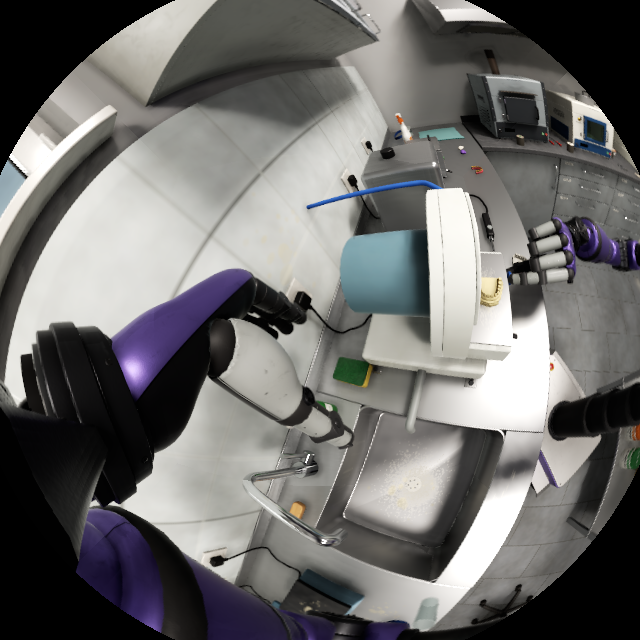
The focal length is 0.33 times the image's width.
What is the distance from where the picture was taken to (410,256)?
30.5 cm

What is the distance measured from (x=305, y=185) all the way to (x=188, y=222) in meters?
0.36

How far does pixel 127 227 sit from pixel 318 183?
53.0 cm

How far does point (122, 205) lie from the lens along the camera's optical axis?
7.21 inches

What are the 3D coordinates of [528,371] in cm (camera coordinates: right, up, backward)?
(49.0, -12.1, -31.4)

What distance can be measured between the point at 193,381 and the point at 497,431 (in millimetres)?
570

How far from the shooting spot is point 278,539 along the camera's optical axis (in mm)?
401

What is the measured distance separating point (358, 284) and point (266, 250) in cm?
21.3

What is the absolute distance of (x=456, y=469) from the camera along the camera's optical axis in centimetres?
43.3

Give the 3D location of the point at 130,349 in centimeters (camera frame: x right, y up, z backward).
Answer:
(-8.1, -1.3, -6.5)

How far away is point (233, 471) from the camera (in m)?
0.37

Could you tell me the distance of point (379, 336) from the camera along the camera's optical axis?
1.650ft

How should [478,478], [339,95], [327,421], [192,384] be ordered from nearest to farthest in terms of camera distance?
[192,384] < [327,421] < [478,478] < [339,95]

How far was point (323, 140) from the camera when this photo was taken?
0.55 meters

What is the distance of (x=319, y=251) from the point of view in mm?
582

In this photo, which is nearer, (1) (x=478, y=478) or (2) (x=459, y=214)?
(2) (x=459, y=214)

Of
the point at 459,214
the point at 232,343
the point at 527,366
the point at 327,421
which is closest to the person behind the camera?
the point at 232,343

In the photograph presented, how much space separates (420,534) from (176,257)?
959mm

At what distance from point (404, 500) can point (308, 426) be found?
2.055 ft

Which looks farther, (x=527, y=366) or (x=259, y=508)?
(x=259, y=508)

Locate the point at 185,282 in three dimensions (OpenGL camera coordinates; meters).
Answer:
(-0.221, 0.062, -0.296)

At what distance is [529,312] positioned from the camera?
35.9 cm

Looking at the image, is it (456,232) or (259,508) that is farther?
(259,508)
